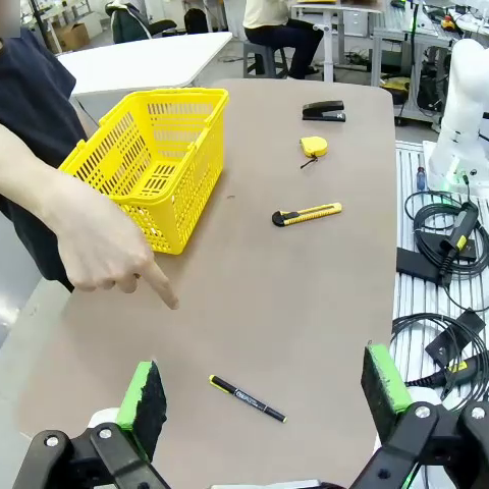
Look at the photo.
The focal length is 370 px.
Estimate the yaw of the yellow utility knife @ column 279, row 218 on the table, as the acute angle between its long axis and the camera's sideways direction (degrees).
13°.

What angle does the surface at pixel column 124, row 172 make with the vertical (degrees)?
5°.

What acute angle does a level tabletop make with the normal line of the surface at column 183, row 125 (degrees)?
5°.

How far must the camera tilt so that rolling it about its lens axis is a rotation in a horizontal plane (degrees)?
40°.

